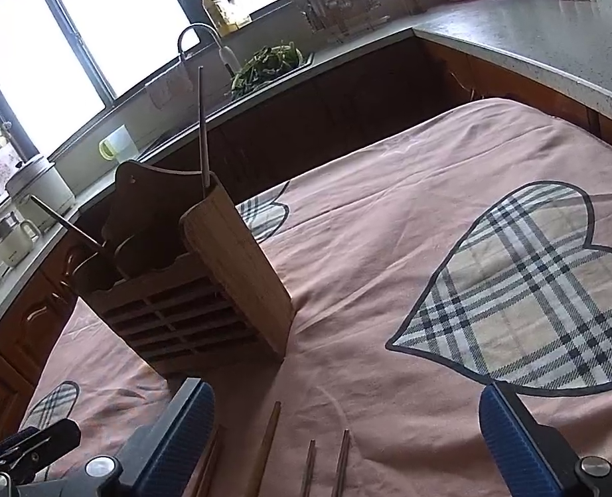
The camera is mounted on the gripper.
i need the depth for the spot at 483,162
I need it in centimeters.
39.3 cm.
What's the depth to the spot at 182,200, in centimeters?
31.6 cm.
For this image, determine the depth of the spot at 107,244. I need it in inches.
13.8 in.
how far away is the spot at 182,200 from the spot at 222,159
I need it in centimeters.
113.7 cm.
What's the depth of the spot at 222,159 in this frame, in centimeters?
140.0 cm.
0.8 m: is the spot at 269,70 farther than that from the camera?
Yep.
